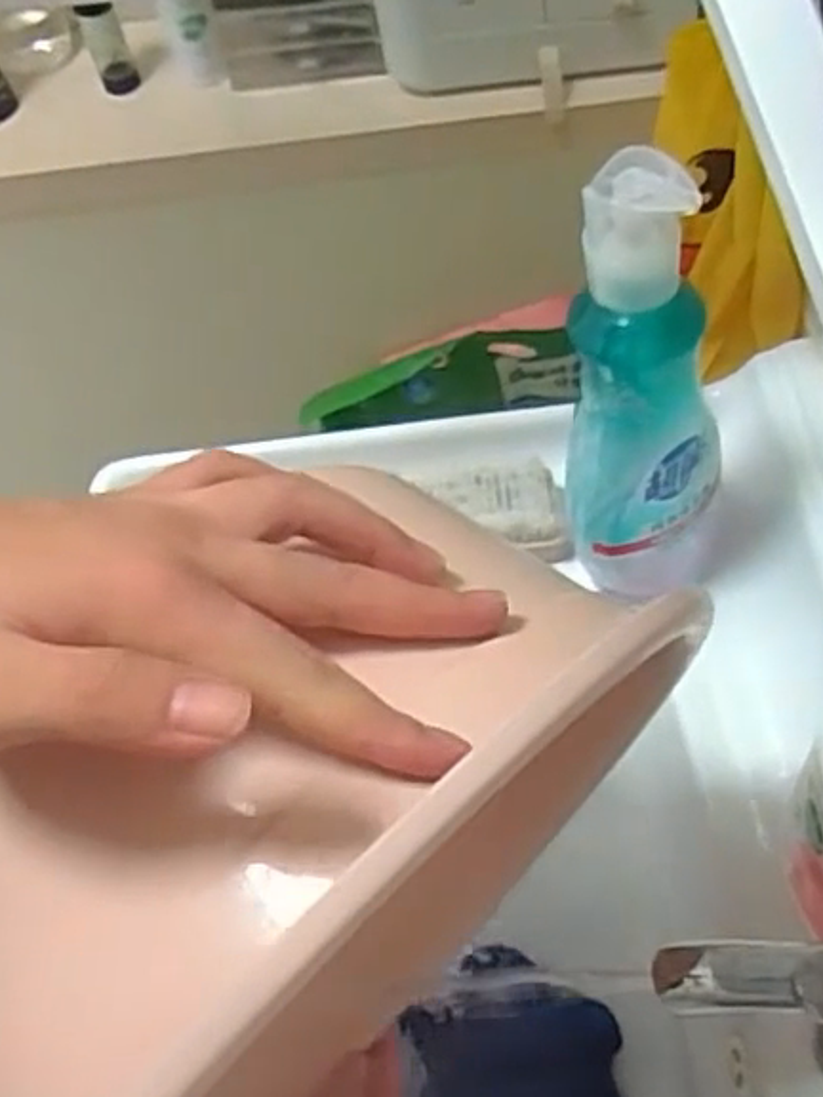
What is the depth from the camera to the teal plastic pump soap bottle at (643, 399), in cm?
57.8
